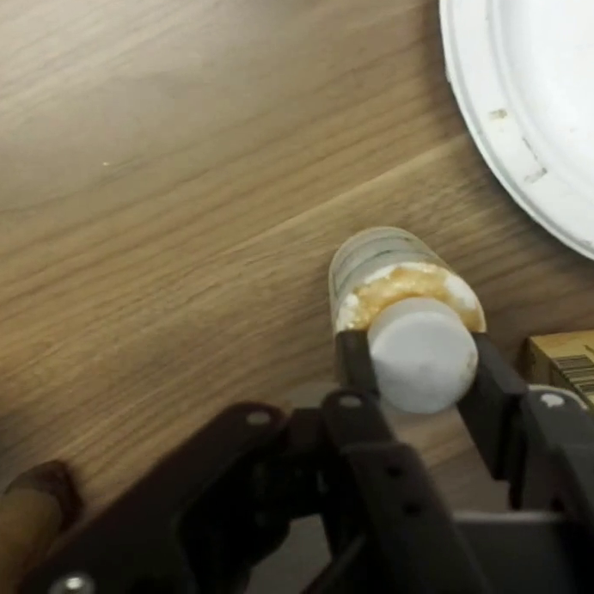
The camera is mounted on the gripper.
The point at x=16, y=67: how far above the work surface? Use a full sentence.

Relative to the work surface, the height of the point at x=16, y=67 is 0.0 inches.

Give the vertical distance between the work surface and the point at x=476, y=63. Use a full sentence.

Measured up from the work surface, the point at x=476, y=63 is at 0.8 inches.

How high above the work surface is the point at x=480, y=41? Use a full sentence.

Measured up from the work surface, the point at x=480, y=41 is at 0.8 inches.

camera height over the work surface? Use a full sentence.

The lens's height over the work surface is 9.7 inches.

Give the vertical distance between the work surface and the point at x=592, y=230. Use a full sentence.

The point at x=592, y=230 is 0.7 inches above the work surface.

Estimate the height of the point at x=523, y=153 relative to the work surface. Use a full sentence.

The point at x=523, y=153 is 0.8 inches above the work surface.

